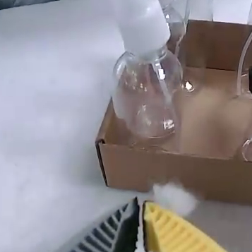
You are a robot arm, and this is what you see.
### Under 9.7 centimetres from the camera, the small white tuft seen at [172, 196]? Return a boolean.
false

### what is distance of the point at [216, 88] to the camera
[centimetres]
30.0

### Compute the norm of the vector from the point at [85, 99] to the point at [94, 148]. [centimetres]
6.1

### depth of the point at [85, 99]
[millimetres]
301

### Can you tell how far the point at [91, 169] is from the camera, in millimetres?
245

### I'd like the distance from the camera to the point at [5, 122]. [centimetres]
28.8

